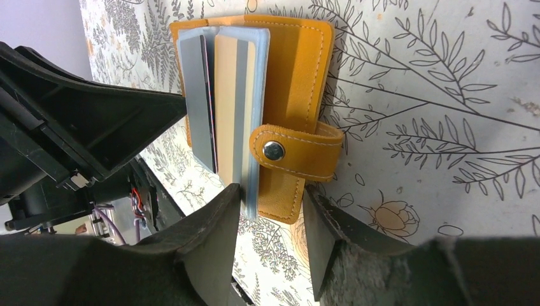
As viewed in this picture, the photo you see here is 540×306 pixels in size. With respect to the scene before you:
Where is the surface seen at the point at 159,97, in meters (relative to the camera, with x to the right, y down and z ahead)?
(-0.083, -0.043, 0.201)

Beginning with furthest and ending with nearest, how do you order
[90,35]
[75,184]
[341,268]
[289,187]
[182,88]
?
[90,35] → [182,88] → [75,184] → [289,187] → [341,268]

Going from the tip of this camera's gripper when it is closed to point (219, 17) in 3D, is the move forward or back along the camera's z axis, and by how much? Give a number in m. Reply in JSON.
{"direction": "forward", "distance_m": 0.022}

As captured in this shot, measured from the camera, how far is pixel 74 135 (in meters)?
0.178

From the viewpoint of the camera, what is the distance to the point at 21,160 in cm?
17.7

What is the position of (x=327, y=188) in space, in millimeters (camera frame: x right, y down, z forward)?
(28, 17, 142)

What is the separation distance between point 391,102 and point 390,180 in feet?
0.105

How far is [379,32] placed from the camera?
0.341ft

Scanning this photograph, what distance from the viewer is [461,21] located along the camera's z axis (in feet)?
0.277

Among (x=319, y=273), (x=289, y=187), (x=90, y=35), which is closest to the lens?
(x=319, y=273)

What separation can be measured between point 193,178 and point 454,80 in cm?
23.4

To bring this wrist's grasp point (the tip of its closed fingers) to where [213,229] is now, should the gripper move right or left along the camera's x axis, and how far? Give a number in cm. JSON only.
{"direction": "left", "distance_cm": 1.8}

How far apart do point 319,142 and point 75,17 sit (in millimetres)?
648

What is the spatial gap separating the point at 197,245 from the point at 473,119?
0.302 feet

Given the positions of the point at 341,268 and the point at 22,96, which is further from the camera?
the point at 22,96

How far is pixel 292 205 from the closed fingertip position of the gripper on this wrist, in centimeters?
1.5

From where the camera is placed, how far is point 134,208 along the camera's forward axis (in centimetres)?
48.2

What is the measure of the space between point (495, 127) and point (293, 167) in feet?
0.235

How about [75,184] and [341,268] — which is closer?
[341,268]

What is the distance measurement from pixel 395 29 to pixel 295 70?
0.148 feet

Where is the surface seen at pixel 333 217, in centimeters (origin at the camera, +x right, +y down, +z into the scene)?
(2.1, 2.1, 9.6)

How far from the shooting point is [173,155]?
302 millimetres

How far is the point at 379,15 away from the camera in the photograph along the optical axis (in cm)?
10.2

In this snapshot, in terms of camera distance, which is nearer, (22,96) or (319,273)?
(319,273)

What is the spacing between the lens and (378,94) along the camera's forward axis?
0.110 meters

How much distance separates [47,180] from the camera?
0.349 metres

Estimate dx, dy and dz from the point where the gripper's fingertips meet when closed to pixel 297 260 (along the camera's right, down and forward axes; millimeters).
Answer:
(16, 48, 25)
